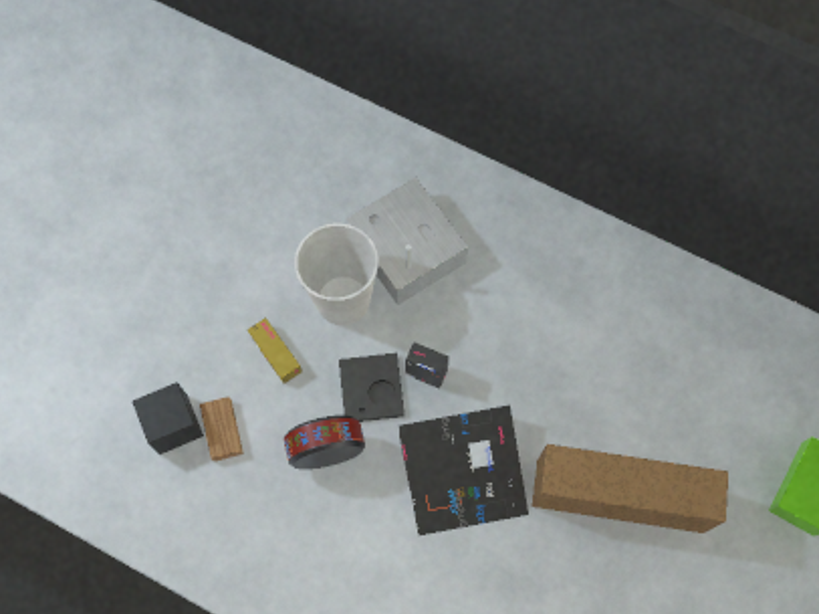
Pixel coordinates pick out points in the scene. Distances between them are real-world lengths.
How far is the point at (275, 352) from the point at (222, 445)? 4.7in
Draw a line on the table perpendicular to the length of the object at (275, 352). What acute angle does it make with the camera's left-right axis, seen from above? 36°
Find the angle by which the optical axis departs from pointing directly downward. 22°
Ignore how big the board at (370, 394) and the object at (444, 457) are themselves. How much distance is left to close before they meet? 0.8in
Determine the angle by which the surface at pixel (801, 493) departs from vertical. 90°
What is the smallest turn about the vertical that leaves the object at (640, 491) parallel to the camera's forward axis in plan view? 81°
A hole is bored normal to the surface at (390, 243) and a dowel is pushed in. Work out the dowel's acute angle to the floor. 90°
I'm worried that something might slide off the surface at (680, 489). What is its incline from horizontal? 0°
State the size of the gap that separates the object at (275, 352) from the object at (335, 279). 2.1in
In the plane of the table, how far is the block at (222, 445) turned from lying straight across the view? 75°
